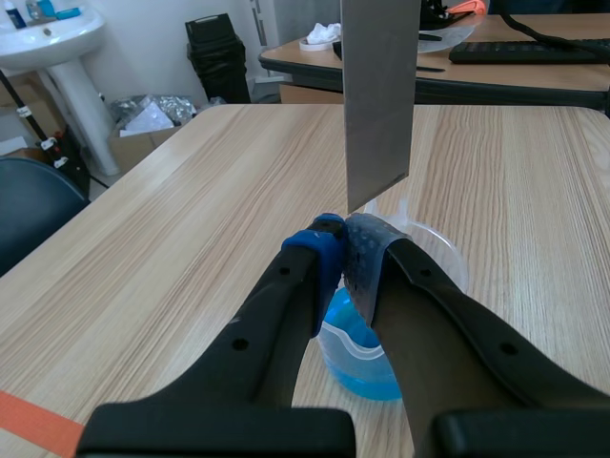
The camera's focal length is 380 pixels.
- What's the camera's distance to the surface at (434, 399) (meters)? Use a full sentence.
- Relative to the camera, the surface at (434, 399) sits at a depth of 0.08m.
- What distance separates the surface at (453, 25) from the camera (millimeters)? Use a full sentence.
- Measured from the camera, the surface at (453, 25) is 835mm away.
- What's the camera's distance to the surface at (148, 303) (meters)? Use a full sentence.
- The camera sees the surface at (148, 303) at a depth of 0.33m.
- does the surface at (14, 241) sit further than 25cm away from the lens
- Yes.
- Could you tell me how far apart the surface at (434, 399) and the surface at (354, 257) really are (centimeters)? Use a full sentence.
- The real-world distance between the surface at (434, 399) and the surface at (354, 257) is approximately 5cm.
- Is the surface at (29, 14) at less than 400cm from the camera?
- Yes.
